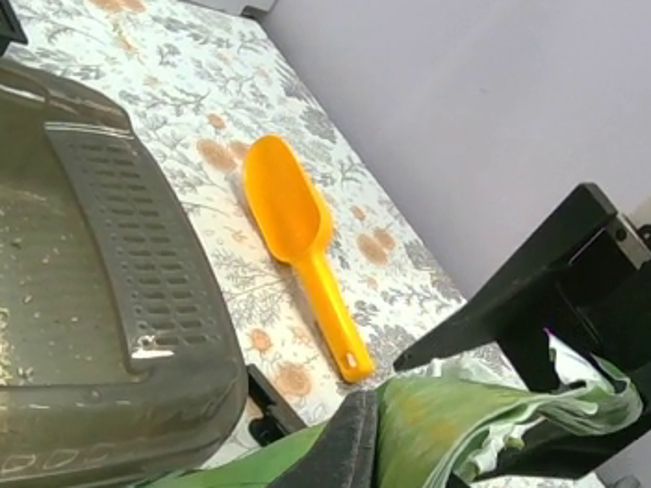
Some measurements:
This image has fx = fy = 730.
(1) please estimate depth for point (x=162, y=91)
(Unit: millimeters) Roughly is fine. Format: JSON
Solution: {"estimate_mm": 699}
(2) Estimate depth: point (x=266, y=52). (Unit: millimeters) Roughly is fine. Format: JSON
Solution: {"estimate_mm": 917}
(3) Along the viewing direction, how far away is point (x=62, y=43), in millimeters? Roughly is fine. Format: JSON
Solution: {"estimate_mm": 651}
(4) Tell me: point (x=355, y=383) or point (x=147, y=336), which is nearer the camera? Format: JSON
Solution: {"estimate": "point (x=147, y=336)"}
